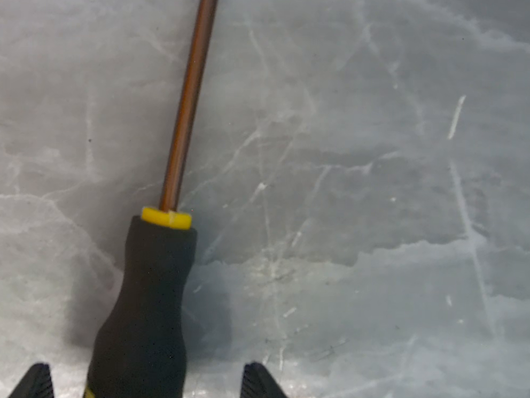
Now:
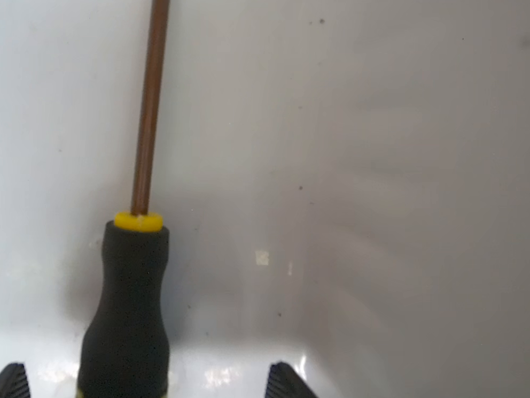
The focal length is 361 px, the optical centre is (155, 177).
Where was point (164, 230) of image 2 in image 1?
moved
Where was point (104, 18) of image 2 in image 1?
out of view
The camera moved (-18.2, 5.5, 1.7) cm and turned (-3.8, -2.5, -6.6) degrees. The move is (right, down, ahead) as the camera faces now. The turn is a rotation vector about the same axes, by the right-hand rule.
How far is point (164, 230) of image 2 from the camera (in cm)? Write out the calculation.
Match in image 1: it moved, so can't triangulate
Estimated depth ≈ 9.9 cm
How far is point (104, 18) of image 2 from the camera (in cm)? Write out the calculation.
Match in image 1: out of view, so can't triangulate
Estimated depth ≈ 10.4 cm
